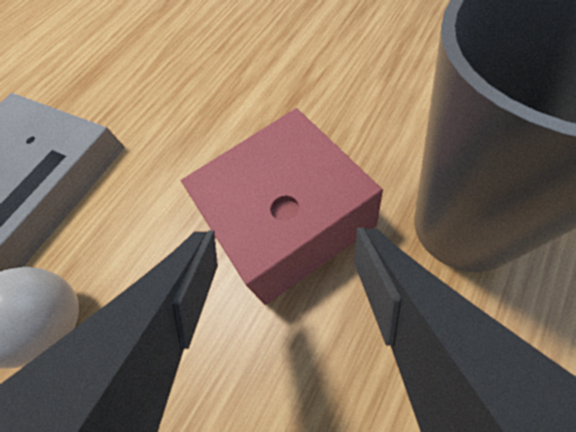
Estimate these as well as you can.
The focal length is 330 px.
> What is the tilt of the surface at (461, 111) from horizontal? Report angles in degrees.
Roughly 84 deg.
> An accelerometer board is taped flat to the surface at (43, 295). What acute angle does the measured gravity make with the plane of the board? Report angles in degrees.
Roughly 27 deg.
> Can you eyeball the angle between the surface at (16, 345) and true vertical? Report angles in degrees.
Roughly 27 deg.
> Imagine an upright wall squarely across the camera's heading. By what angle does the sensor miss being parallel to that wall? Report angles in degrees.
Roughly 61 deg.
